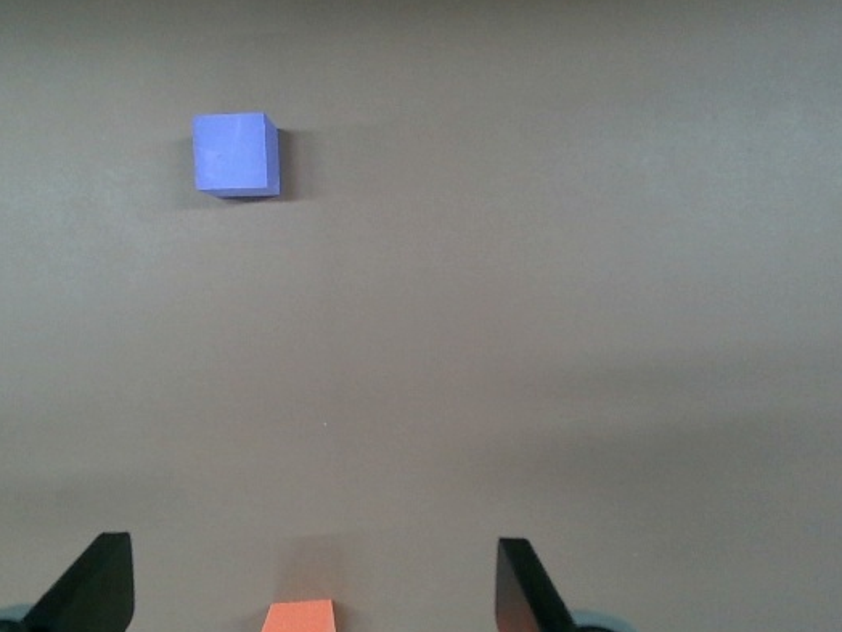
The physical width of the blue block comes out to seven centimetres.
From where the picture was taken, the blue block is about fifty centimetres away.
